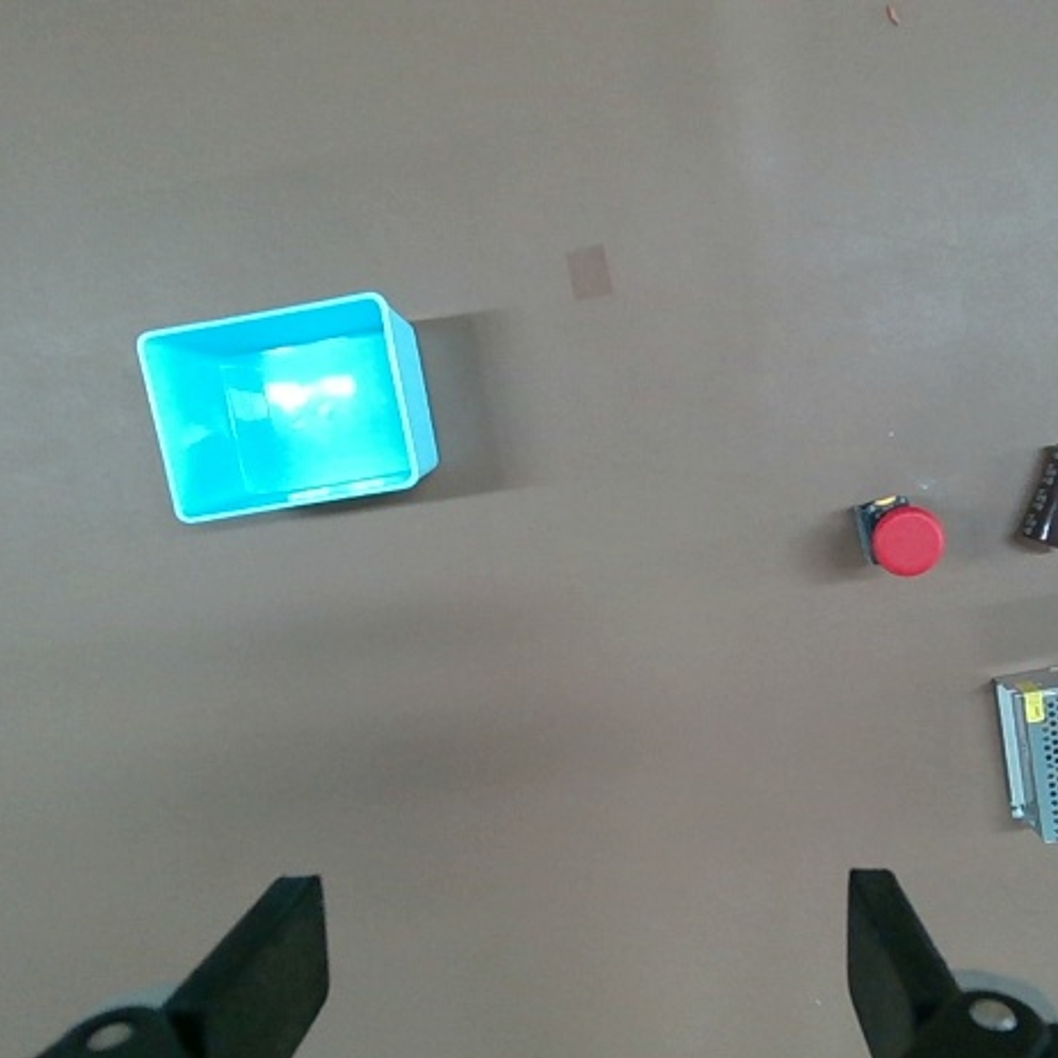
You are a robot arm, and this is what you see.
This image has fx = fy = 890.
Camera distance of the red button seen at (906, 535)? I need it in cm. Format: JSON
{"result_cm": 48.1}
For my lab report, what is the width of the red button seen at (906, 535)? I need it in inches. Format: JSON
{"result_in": 1.6}
